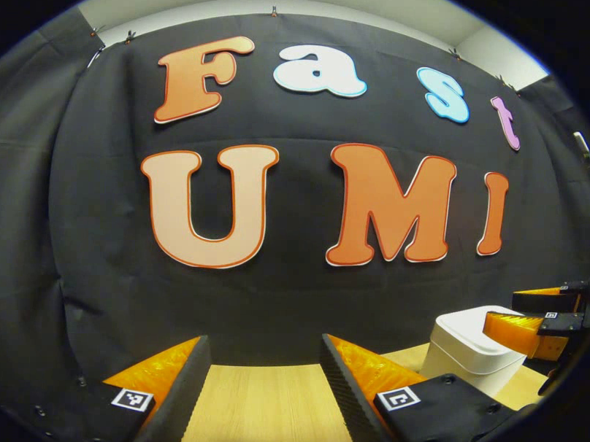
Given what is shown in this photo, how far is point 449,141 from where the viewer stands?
0.56 metres

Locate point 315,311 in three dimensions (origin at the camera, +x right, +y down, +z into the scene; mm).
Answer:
(57, 254, 540)

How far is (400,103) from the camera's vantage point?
0.55 m

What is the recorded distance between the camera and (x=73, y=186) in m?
0.38

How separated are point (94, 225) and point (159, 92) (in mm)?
466

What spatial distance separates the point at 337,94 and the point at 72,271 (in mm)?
843

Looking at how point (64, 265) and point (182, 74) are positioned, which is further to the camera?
point (182, 74)

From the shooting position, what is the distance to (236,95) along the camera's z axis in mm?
514

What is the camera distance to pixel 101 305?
0.41 metres

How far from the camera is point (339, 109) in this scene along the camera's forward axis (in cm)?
53.2

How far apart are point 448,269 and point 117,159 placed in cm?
99.8

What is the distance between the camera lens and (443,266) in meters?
0.56

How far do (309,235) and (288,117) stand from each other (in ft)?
1.09

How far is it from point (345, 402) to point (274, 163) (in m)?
0.51

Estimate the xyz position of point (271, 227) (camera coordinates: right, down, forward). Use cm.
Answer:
(-5.2, 1.8, 52.5)

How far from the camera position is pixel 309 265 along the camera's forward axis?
53.3 cm

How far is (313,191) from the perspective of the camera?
52.9 cm

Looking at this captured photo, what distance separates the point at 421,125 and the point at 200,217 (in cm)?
66.5

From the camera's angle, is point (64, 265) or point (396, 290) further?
point (396, 290)

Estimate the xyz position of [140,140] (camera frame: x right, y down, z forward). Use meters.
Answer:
(-0.406, -0.262, 0.499)
